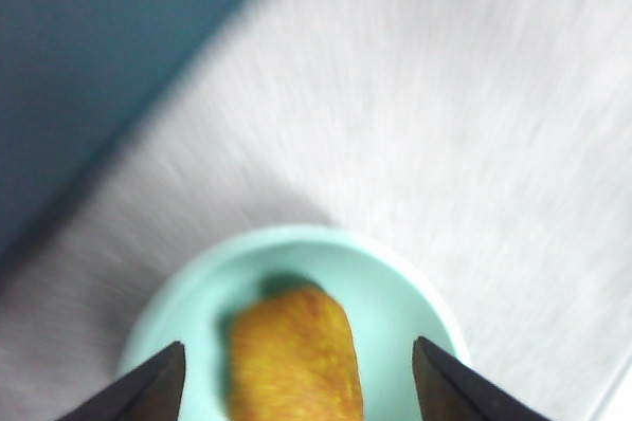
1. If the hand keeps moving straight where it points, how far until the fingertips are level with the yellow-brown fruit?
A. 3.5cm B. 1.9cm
A
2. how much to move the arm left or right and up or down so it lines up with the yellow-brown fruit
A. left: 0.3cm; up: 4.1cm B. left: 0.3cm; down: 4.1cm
B
